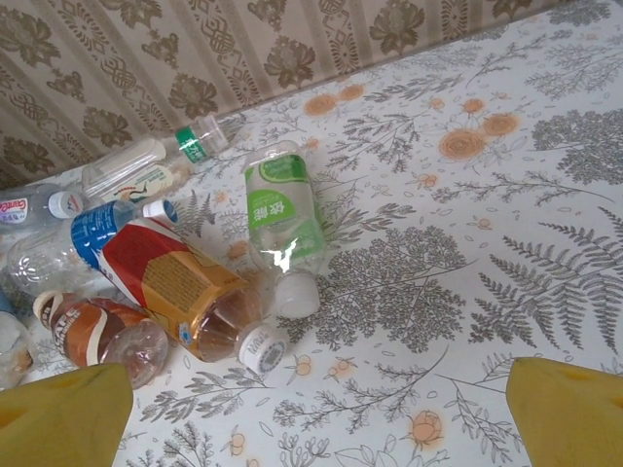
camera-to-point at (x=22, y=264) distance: 36 centimetres
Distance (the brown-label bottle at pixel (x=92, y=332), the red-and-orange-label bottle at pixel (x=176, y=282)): 7 centimetres
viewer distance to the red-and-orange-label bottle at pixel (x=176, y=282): 28 centimetres
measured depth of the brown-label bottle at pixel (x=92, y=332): 28 centimetres
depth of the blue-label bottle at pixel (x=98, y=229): 35 centimetres
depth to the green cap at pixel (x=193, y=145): 42 centimetres
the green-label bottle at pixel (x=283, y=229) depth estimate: 29 centimetres
